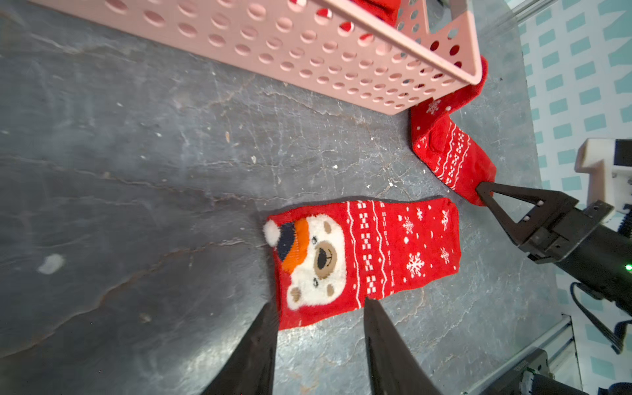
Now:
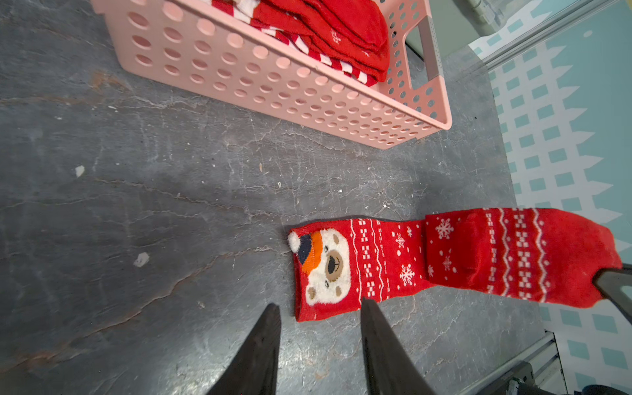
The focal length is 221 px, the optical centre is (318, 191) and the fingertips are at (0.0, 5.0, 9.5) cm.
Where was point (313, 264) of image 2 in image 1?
[296, 259]
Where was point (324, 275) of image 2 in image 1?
[312, 271]
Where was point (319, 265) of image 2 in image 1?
[305, 260]
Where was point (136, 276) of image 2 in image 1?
[44, 287]
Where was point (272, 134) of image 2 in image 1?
[243, 93]
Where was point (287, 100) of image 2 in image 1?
[256, 42]
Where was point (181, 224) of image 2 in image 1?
[112, 214]
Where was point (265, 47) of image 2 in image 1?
out of view
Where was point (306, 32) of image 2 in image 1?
out of view
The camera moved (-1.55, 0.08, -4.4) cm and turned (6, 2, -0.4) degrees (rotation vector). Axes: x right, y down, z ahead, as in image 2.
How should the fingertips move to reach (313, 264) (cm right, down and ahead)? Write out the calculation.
In image 1: (296, 259)
Lens distortion: small
Corrected for the turn = (296, 259) rotated by (-6, -2, 0.4) degrees = (287, 285)
Parallax in x = 287 - 313 = -26 px
Pixels from centre = 287 - 318 = -31 px
Depth = (focal length * move right - pixels from centre * move ahead) / parallax = (221 * (-1.55) - (-31) * (-4.4)) / (-26) = (-342.55 - 136.4) / (-26) = -478.95 / (-26) = 18.4 cm
Right of the camera: about -0.5 cm
Down from the camera: about 5.7 cm
From the fingertips = (right, down, depth) - fingertips = (-0.5, 5.7, 18.4) - (0.0, 5.0, 9.5) = (-0.5, 0.7, 8.9) cm
Would the fingertips close on that exact spot? no
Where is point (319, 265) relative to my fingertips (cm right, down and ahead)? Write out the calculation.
In image 1: (305, 260)
Lens distortion: small
Corrected for the turn = (305, 260) rotated by (-6, -2, 0.4) degrees = (296, 286)
Parallax in x = 296 - 319 = -23 px
Pixels from centre = 296 - 318 = -22 px
Depth = (focal length * move right - pixels from centre * move ahead) / parallax = (221 * (-1.55) - (-22) * (-4.4)) / (-23) = (-342.55 - 96.8) / (-23) = -439.35 / (-23) = 19.1 cm
Right of the camera: about 0.0 cm
Down from the camera: about 6.0 cm
From the fingertips = (right, down, depth) - fingertips = (0.0, 6.0, 19.1) - (0.0, 5.0, 9.5) = (0.0, 1.0, 9.6) cm
Would the fingertips close on that exact spot? no
